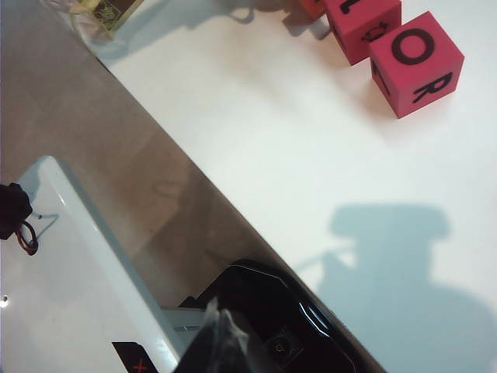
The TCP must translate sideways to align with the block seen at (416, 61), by 12.7 cm to the right.
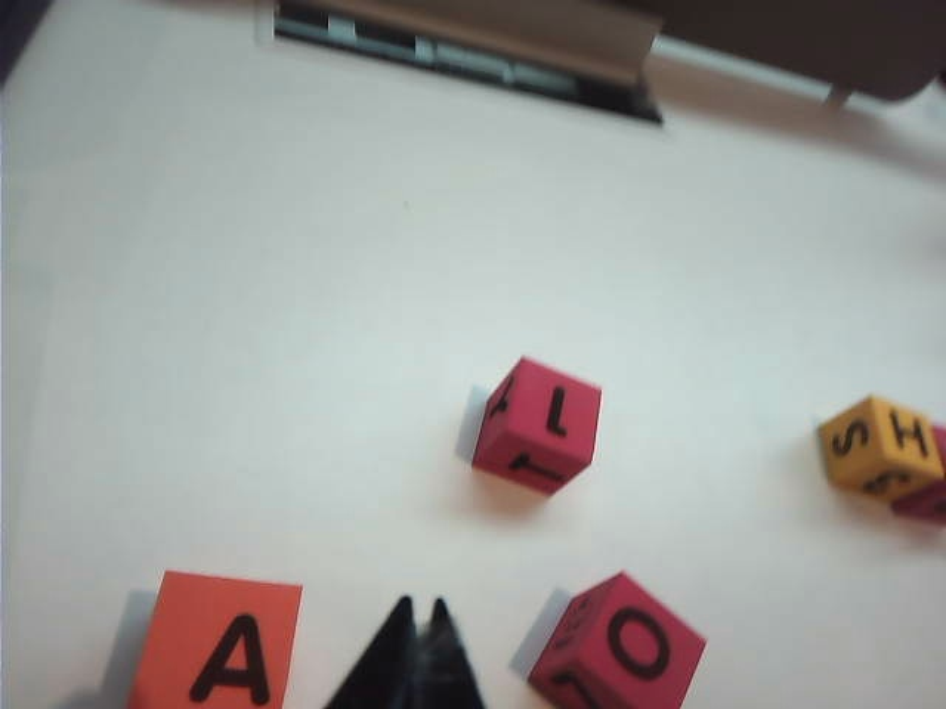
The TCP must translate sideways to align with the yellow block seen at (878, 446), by 26.3 cm to the right.
